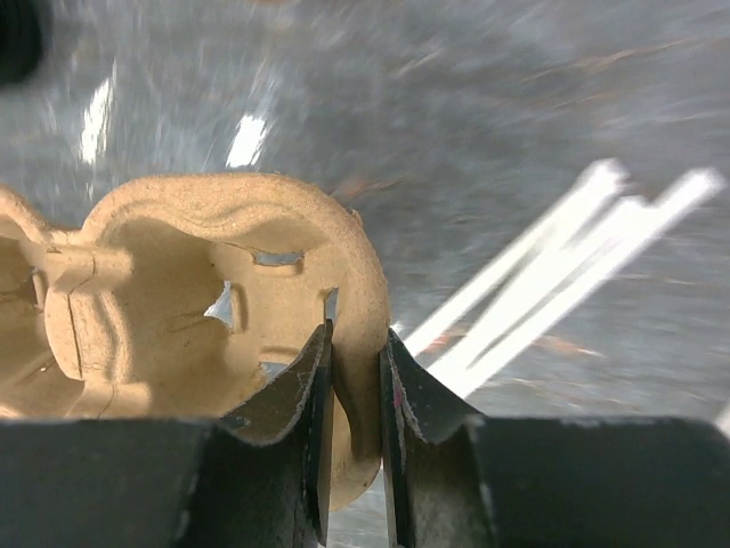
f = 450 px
Operator: Please tell me the depth of pixel column 382, row 29 as seen from the camera. (Unit: centimeters)
Robot: ~25.1 cm
Operator: Check whether the distance from the camera to pixel column 658, row 201 exceeds 58 cm. Return a boolean.
Robot: false
Operator: What's the length of the vector from pixel column 472, row 158 to pixel column 382, row 29? (Unit: centimeters)
Robot: ~8.9 cm
Operator: In this picture, how far from the camera is pixel column 418, row 225? (Unit: centimeters)
Robot: ~27.6 cm
